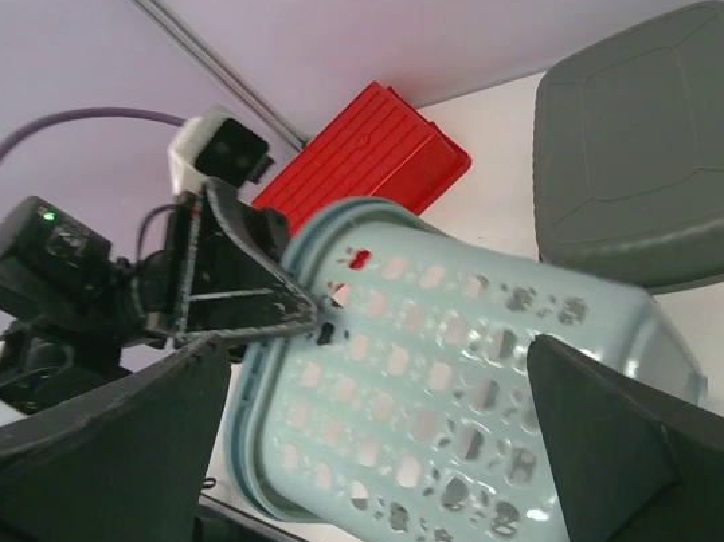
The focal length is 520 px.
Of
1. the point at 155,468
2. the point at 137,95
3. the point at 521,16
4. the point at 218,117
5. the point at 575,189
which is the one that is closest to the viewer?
the point at 155,468

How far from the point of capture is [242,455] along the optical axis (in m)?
0.28

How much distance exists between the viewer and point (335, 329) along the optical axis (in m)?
0.27

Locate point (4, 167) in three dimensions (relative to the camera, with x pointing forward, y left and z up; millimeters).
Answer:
(784, 523, 152)

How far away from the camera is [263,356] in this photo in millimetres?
286

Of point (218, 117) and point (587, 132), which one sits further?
point (587, 132)

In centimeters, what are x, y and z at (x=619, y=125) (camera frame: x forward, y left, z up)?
(54.6, -27.4, 15.5)

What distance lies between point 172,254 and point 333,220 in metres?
0.10

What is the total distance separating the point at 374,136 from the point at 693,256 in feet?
1.66

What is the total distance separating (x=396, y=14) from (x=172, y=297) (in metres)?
0.67

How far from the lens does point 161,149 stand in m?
0.96

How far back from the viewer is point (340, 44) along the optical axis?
895 millimetres

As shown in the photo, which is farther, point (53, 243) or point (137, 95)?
point (137, 95)

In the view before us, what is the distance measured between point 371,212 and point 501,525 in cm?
17.6

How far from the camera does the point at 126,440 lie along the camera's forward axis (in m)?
0.09

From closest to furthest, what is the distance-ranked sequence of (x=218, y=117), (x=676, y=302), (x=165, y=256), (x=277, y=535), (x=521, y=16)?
(x=165, y=256) → (x=218, y=117) → (x=676, y=302) → (x=277, y=535) → (x=521, y=16)

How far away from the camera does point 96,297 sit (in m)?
0.34

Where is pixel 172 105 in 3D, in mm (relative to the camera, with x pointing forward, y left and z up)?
(981, 348, 305)

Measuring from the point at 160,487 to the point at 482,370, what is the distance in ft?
0.51

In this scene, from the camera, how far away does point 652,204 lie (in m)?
0.48

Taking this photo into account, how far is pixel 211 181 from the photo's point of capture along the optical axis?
311 mm

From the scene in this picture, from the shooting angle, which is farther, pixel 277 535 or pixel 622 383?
pixel 277 535

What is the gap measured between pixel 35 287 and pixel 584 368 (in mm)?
312
